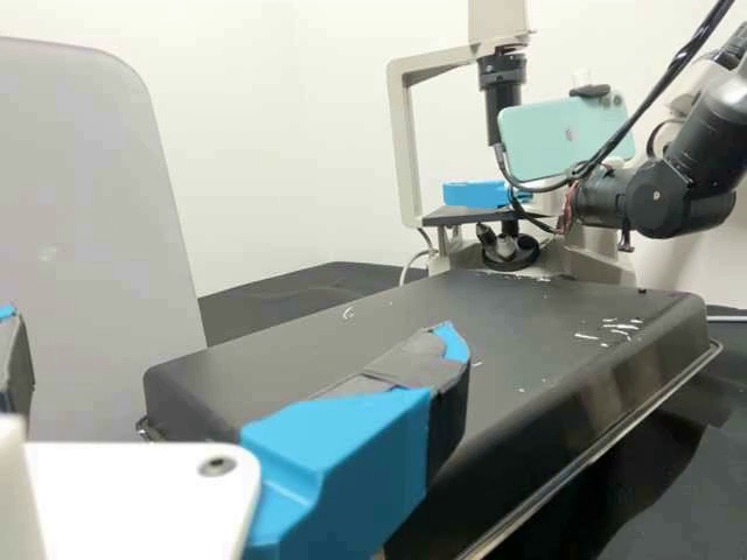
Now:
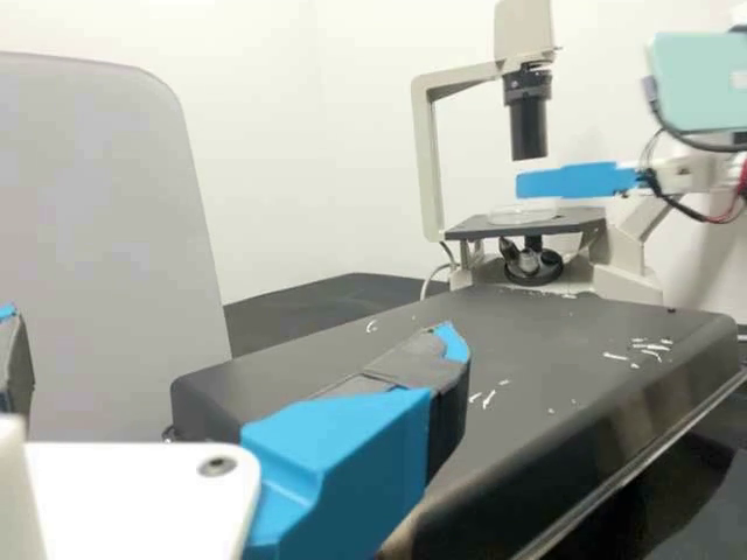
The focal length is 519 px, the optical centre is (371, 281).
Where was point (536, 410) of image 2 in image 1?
[508, 390]
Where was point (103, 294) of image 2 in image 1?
[70, 284]
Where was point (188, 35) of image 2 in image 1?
[158, 19]
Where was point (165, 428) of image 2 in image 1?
[138, 419]
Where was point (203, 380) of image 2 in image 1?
[177, 370]
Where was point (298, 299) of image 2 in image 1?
[277, 288]
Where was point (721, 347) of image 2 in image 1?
[691, 325]
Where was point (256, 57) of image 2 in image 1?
[229, 42]
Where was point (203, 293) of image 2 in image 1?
[176, 282]
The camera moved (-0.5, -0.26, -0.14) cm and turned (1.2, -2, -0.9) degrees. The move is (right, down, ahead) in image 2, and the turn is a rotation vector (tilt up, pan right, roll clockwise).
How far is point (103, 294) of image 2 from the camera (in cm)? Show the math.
In image 1: (70, 284)
Lens distortion: small
With the camera's turn undone = (70, 284) rotated by (-1.2, 2, 0.9) degrees = (94, 290)
Shift in x = 94 − 103 = -9 px, too small to triangulate
Estimated depth ≈ 37.5 cm
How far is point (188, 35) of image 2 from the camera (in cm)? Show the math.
In image 1: (158, 19)
Lens distortion: small
With the camera's turn undone = (158, 19) rotated by (-1.2, 2, 0.9) degrees = (185, 33)
Shift in x = 185 − 188 = -3 px, too small to triangulate
Estimated depth ≈ 107.3 cm
